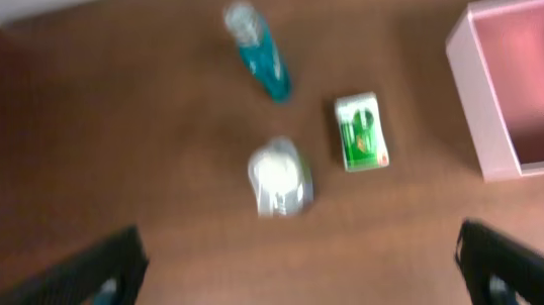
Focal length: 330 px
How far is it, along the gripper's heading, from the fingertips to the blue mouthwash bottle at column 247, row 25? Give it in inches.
10.5in.
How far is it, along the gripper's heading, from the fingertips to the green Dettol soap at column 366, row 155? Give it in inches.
11.5in.
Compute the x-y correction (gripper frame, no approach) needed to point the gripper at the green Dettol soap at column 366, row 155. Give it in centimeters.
7.8cm right / 14.9cm down.
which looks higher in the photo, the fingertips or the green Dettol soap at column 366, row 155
The green Dettol soap at column 366, row 155.
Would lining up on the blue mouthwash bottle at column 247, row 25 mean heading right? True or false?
False.
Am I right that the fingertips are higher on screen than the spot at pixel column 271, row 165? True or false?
False.
